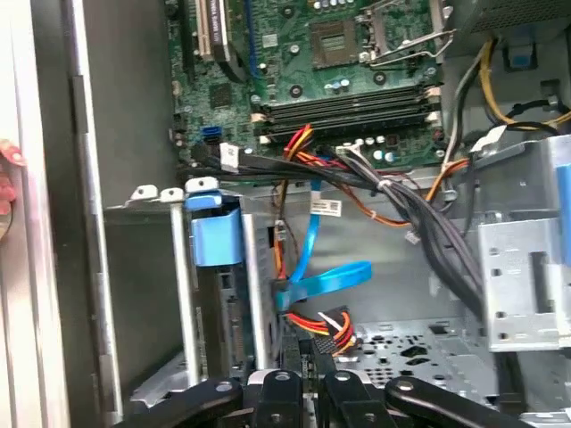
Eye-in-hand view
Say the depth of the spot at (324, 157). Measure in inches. roughly 11 in
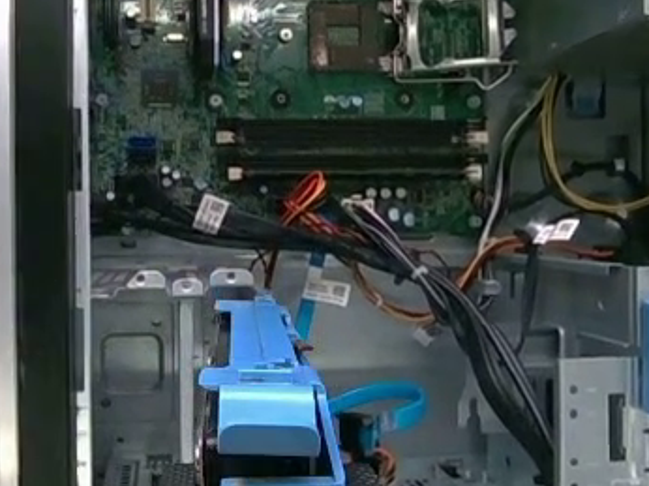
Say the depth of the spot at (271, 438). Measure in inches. roughly 5 in
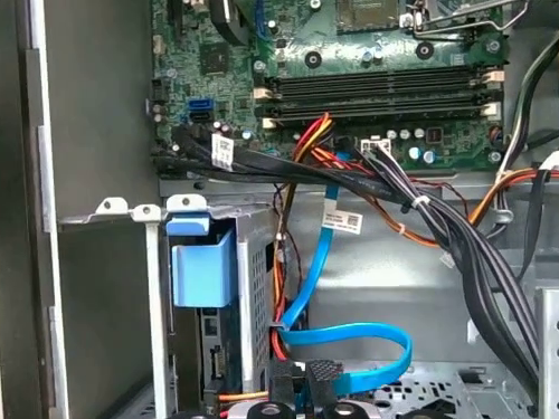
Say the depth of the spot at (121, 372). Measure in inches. roughly 11 in
